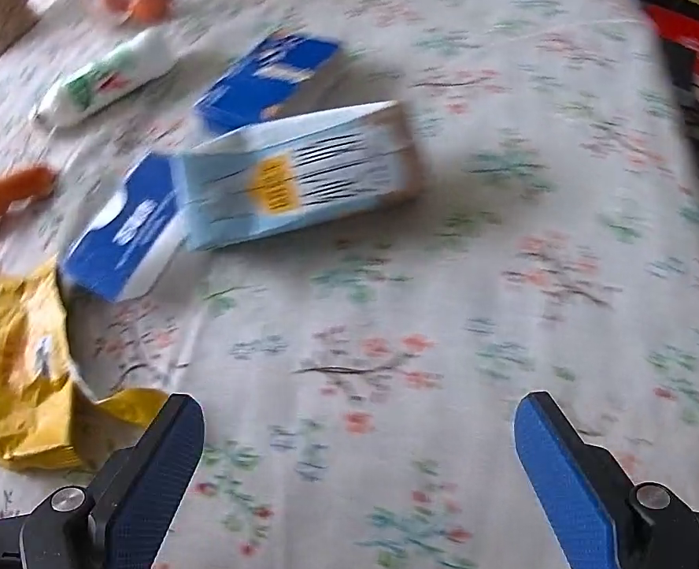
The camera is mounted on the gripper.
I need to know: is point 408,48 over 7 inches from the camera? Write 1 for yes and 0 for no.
1
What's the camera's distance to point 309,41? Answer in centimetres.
29.5 centimetres
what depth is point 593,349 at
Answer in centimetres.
20.8 centimetres
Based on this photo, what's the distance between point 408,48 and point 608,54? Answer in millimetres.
159 millimetres
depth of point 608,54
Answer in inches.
12.1 inches
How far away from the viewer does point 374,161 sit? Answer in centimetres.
22.2 centimetres
